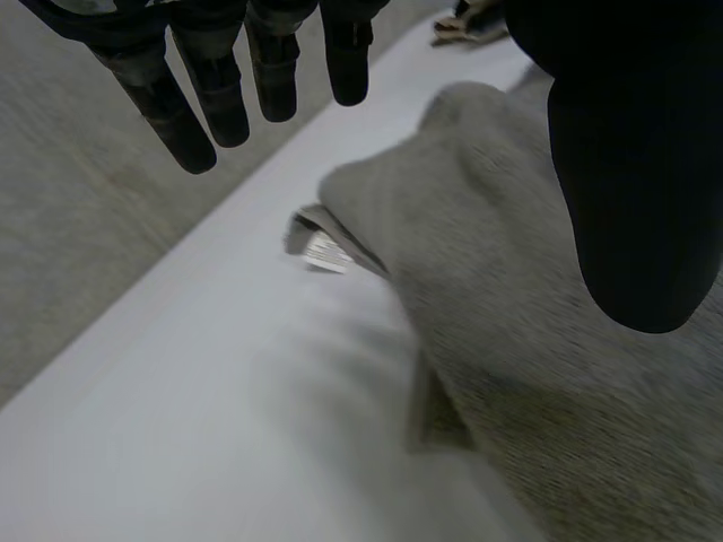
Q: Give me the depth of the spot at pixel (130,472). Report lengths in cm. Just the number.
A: 29.8
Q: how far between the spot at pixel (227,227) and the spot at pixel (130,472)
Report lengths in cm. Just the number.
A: 33.4
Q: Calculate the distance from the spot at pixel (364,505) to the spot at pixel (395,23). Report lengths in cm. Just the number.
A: 86.2
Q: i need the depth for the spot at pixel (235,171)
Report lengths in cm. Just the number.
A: 67.6
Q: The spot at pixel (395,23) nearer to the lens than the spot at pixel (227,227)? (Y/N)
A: N
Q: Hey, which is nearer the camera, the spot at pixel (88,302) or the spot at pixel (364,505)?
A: spot at pixel (364,505)
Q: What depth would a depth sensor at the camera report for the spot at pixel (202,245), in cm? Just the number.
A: 56.8
